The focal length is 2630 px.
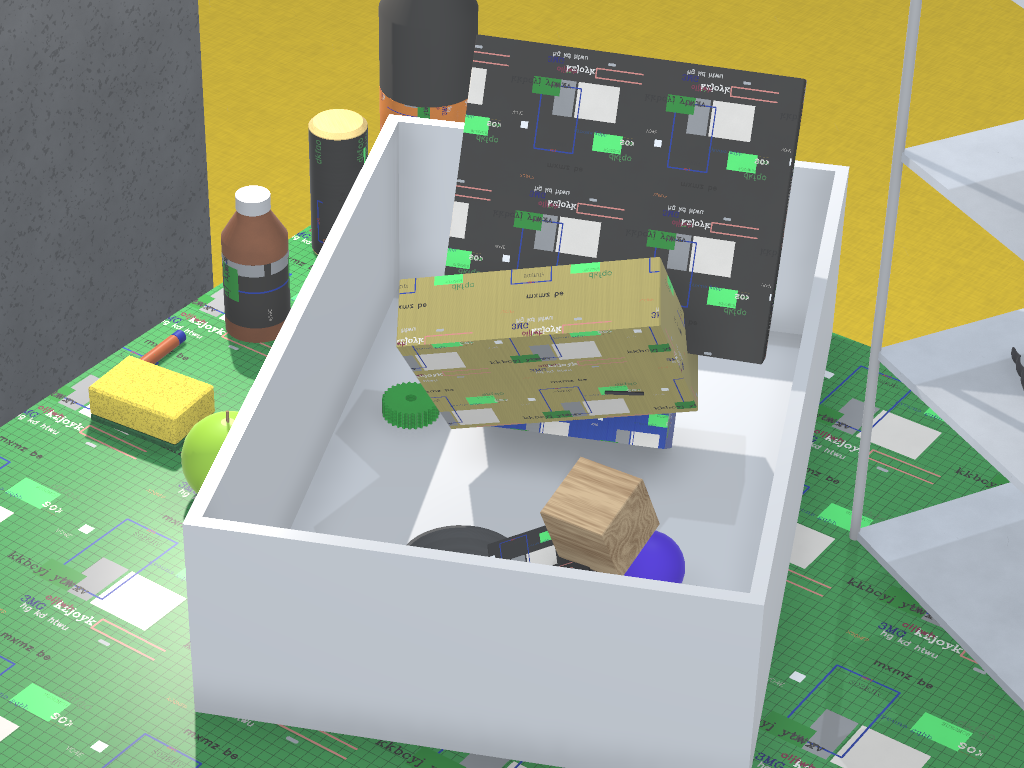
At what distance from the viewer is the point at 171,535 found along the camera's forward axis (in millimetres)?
2067

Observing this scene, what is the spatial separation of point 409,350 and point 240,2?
278.2cm

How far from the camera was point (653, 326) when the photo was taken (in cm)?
194.5

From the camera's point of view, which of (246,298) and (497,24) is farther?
(497,24)

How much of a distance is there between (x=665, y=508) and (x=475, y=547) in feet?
0.548

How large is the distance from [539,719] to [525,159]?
0.465 metres

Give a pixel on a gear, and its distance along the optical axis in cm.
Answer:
[408, 406], 218.7 cm

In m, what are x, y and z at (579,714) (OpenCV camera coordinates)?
(0.047, 0.229, 1.825)

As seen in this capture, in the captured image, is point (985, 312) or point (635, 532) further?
point (985, 312)

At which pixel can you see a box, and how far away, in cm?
[631, 177], 204.6 cm

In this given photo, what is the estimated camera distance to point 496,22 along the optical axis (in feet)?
15.168

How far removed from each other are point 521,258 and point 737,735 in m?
0.451

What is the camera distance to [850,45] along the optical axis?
4.575m

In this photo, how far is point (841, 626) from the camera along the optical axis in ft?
6.528

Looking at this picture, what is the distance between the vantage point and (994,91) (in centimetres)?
444.4

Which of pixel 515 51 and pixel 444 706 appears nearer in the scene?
pixel 444 706

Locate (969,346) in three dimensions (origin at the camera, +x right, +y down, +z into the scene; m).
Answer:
(0.345, -0.028, 1.986)

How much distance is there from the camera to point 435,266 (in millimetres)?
2353

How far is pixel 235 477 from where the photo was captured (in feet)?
6.181
